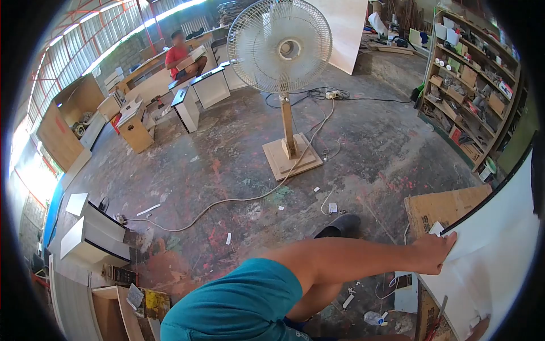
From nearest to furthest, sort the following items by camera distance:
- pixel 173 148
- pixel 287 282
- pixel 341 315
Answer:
pixel 287 282
pixel 341 315
pixel 173 148

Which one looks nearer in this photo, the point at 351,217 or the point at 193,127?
the point at 351,217

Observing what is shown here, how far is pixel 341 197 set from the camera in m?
0.942

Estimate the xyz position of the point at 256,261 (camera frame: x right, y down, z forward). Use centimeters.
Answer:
(-3.5, 14.6, 26.6)

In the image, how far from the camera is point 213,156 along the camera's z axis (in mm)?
1309

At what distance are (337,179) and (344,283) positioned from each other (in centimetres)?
60.5

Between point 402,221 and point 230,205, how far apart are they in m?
1.019

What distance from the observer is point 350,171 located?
40.96 inches

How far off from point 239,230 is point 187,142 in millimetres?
1080

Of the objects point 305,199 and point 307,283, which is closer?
point 307,283

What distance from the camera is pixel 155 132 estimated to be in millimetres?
1766

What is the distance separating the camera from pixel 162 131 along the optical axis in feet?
5.690

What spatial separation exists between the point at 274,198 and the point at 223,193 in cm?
33.7

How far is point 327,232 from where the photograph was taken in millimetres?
793

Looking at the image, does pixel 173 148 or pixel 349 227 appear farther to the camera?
pixel 173 148

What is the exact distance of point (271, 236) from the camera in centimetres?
87.7

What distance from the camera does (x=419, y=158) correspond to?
988mm

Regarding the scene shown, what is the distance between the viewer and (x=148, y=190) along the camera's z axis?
1225 millimetres

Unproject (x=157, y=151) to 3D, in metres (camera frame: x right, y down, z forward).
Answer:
(-1.265, -0.235, 1.512)

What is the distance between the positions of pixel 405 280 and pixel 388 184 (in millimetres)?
592

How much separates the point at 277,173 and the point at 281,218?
30.2cm

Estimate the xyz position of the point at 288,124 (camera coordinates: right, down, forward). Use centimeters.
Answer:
(6.3, -27.9, 95.9)

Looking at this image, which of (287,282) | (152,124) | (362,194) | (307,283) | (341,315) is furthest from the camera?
(152,124)
